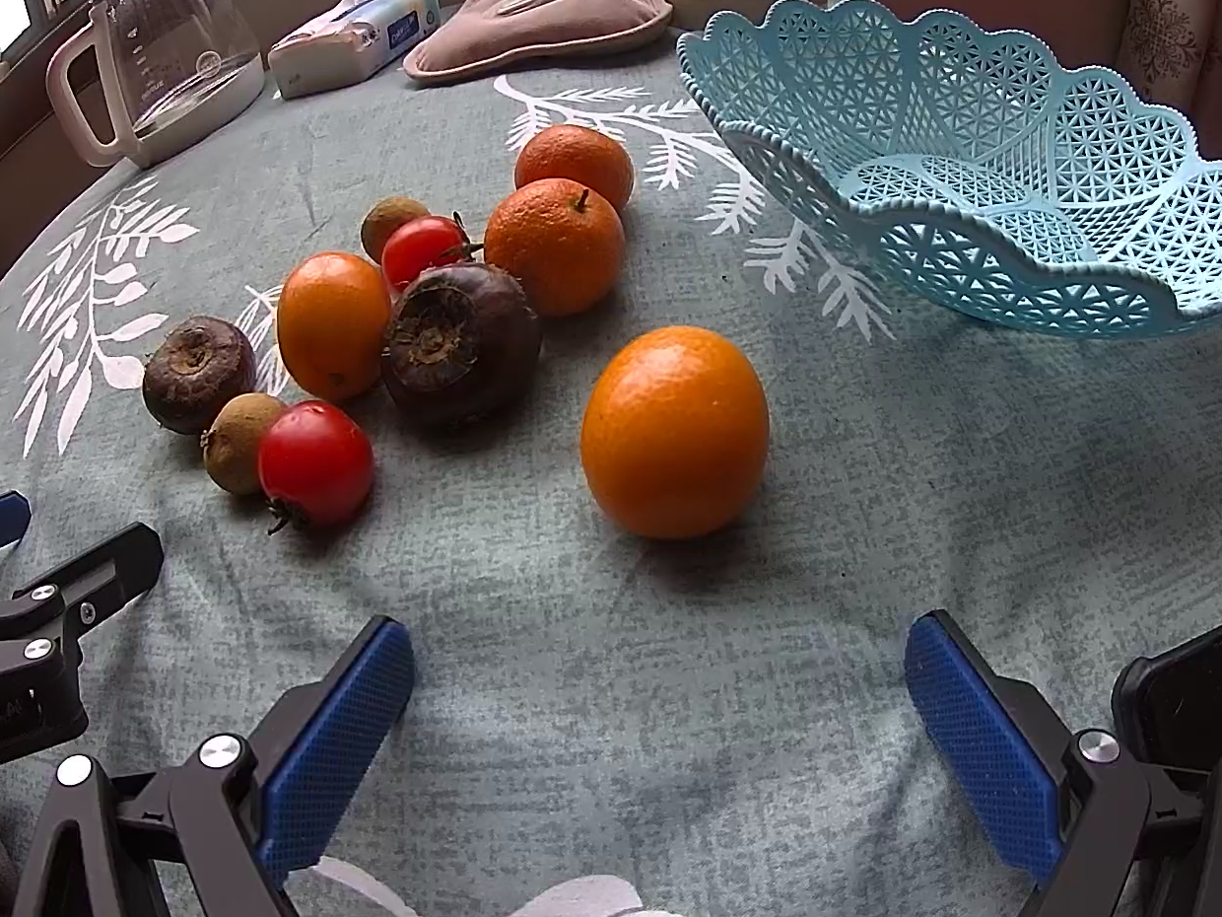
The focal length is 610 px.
1. If some code reports x(the orange @ 673,444) < x(the brown fruit @ 389,213) for this photo, which way across the image, left or right, does its x-axis run?
left
2. Does the left half of the photo contain less or more of the light blue lattice basket @ 1007,185 than the right half?
less
3. If a radar at the camera scanned the scene, which of the orange @ 673,444 or the brown fruit @ 389,213 would give the longer echo delay?
the brown fruit
4. A gripper starting at the camera moves straight at a fixed speed. Which of the orange @ 673,444 or the brown fruit @ 389,213 takes more time to reach?
the brown fruit
5. If I add a logo on one half, which half makes it overlap the part of the light blue lattice basket @ 1007,185, right or left?
right
6. If y increases upward from the bottom of the image, is the y of the orange @ 673,444 minus the y of the brown fruit @ 389,213 negative or positive?
negative
